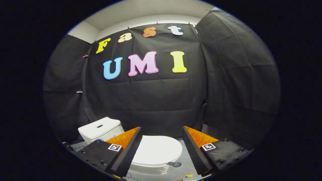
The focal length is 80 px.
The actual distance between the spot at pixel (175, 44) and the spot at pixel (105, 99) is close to 1284 millimetres.
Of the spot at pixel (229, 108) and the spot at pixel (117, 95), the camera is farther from the spot at pixel (117, 95).
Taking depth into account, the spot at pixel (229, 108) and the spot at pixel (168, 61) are 874 millimetres apart.
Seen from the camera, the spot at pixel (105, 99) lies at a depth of 931 millimetres.
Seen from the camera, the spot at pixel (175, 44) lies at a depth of 874 millimetres.
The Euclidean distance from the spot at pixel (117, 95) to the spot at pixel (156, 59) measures 714 millimetres.
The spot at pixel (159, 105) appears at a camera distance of 931 millimetres.
